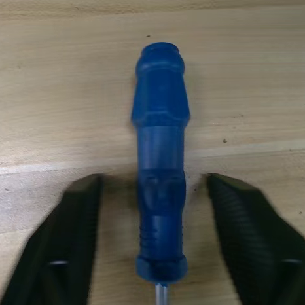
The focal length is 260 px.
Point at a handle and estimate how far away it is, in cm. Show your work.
Location: (160, 163)
Opposite edges: (160, 43), (160, 282)
Size in the image = 282 - 43 = 239 px
True size ~ 8.8 cm
Depth = focal length * true size / size in the image = 260 * 8.8 / 239 = 9.6 cm
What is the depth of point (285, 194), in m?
0.11
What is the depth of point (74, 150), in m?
0.11
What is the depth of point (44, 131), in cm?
10.9
